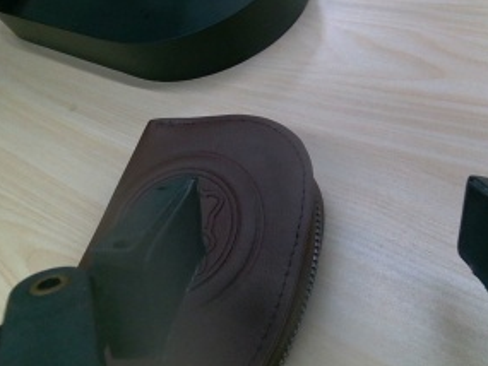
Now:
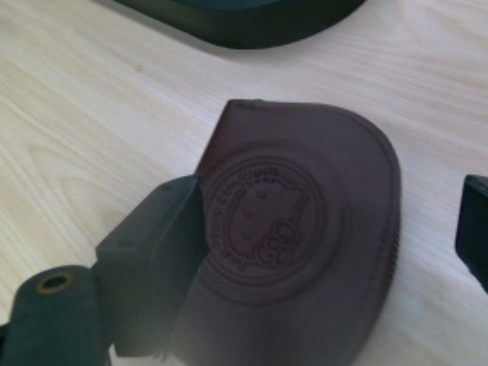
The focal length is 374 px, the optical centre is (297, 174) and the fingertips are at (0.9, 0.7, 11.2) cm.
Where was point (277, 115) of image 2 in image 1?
[194, 129]
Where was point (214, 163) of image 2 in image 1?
[133, 181]
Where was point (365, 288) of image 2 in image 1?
[281, 284]
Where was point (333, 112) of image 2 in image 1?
[247, 120]
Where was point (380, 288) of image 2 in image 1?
[297, 284]
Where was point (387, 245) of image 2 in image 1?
[301, 240]
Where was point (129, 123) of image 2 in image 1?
[59, 161]
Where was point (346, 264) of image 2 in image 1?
[261, 263]
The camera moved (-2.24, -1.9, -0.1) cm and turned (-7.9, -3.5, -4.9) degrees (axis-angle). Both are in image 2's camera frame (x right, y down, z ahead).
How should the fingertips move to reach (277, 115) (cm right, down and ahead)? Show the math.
In image 1: (194, 129)
Lens distortion: small
With the camera's turn undone = (194, 129) rotated by (7.9, 3.5, 4.9) degrees = (222, 69)
Disparity in x = 222 - 277 = -55 px
Pixels from centre = 222 - 297 = -75 px
Depth = (focal length * move right - pixels from centre * move ahead) / disparity = (374 * (-2.24) - (-75) * (-0.1)) / (-55) = (-837.76 - 7.5) / (-55) = -845.26 / (-55) = 15.4 cm
Right of the camera = (x - centre x) * depth / focal length = (277 - 297) * 15.4 / 374 = -0.8 cm
Down from the camera = (y - centre y) * depth / focal length = (115 - 174) * 15.4 / 374 = -2.4 cm
From the fingertips = (right, down, depth) - fingertips = (-0.8, -2.4, 15.4) - (0.9, 0.7, 11.2) = (-1.7, -3.1, 4.2) cm
Between the fingers? no
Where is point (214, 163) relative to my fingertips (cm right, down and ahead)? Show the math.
In image 1: (133, 181)
Lens distortion: small
With the camera's turn undone = (133, 181) rotated by (7.9, 3.5, 4.9) degrees = (160, 117)
Disparity in x = 160 - 214 = -54 px
Pixels from centre = 160 - 297 = -137 px
Depth = (focal length * move right - pixels from centre * move ahead) / disparity = (374 * (-2.24) - (-137) * (-0.1)) / (-54) = (-837.76 - 13.7) / (-54) = -851.46 / (-54) = 15.8 cm
Right of the camera = (x - centre x) * depth / focal length = (214 - 297) * 15.8 / 374 = -3.5 cm
Down from the camera = (y - centre y) * depth / focal length = (163 - 174) * 15.8 / 374 = -0.5 cm
From the fingertips = (right, down, depth) - fingertips = (-3.5, -0.5, 15.8) - (0.9, 0.7, 11.2) = (-4.4, -1.2, 4.6) cm
Between the fingers? no
